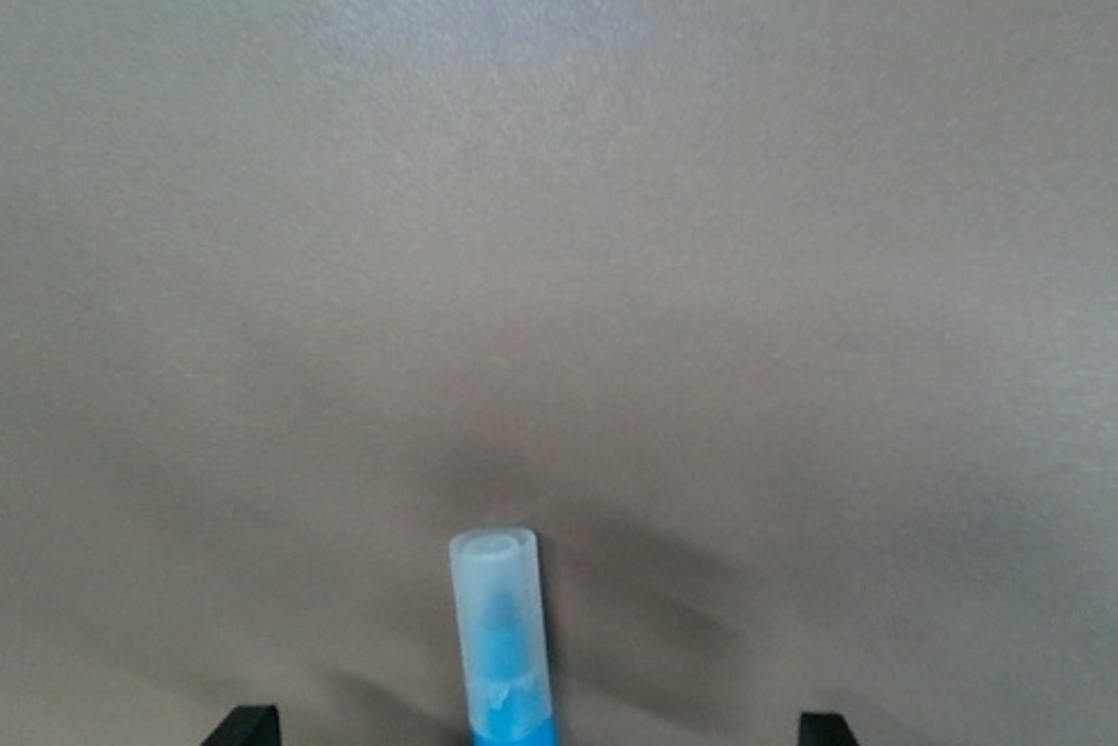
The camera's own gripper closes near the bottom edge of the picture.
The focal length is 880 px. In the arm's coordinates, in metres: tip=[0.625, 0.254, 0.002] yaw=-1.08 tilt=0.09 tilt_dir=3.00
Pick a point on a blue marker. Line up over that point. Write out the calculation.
Blue marker: pixel (493, 563)
Spot straight below the gripper: (549, 730)
Gap right in the picture ≈ -0.009 m
Gap up in the picture ≈ 0.034 m
Picture right, in the arm's axes = (cos(yaw), sin(yaw)) = (cos(-1.08), sin(-1.08)) = (0.471, -0.882)
Picture up, in the arm's axes = (-sin(yaw), cos(yaw)) = (0.882, 0.471)
Move = gap right × picture right + gap up × picture up = -0.009 × (0.471, -0.882) + 0.034 × (0.882, 0.471) = (0.026, 0.024) m
Target = tip + move = (0.625, 0.254) + (0.026, 0.024) = (0.651, 0.278) m
Length of the move = √(0.026² + 0.024²) = 0.035 m
Lined up before the move (within 0.02 m)? 0.035 ≥ 0.02, so no
